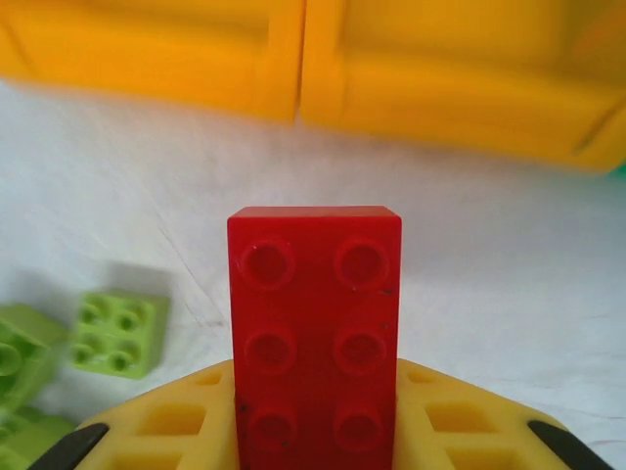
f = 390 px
The small red lego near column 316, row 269 is located 39 millimetres from the end effector's fingertips.
